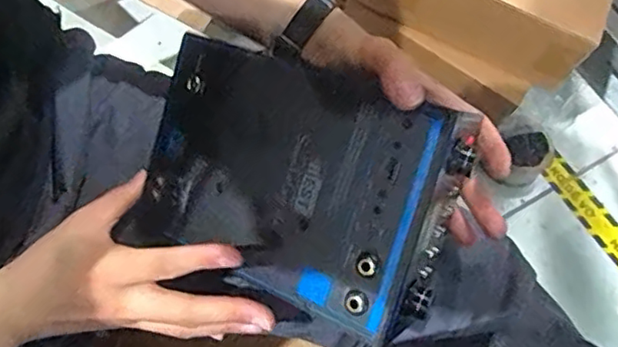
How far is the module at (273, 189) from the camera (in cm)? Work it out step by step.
Edge pixels: (153, 142), (441, 247)
Actual size ~ 21.2 cm
Size in the image = sqrt((441 - 153)**2 + (247 - 142)**2) = 307 px
Focal length ~ 600 px
Depth = focal length * actual size / size in the image = 600 * 21.2 / 307 = 41.4 cm
